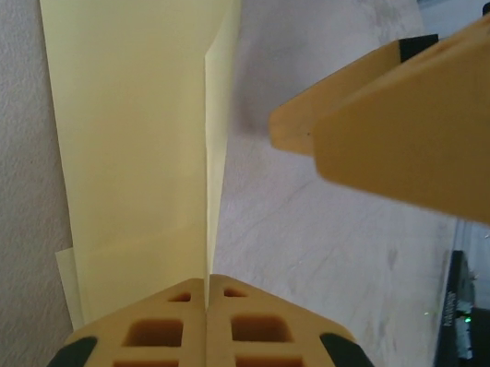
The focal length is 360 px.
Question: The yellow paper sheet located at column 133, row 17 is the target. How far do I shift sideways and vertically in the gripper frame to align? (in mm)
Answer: 25 to the left; 62 up

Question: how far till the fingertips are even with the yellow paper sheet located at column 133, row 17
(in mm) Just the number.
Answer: 64

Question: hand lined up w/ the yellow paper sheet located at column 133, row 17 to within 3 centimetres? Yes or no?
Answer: no

